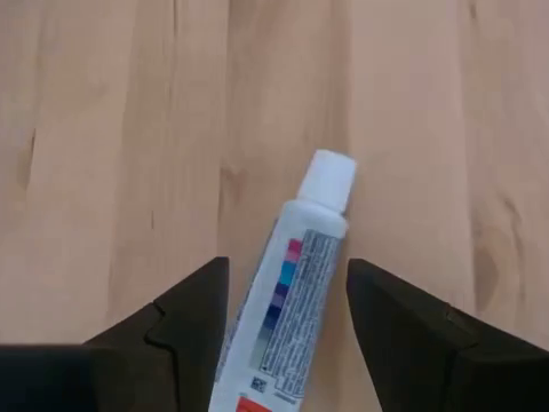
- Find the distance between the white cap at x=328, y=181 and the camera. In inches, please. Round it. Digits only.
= 5
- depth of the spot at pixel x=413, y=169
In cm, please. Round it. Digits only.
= 14
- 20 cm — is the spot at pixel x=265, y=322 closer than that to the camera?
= yes
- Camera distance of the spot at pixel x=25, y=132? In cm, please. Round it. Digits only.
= 17
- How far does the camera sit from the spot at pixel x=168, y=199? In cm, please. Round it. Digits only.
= 15
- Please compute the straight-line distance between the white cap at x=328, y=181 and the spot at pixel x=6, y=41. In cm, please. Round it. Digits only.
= 18
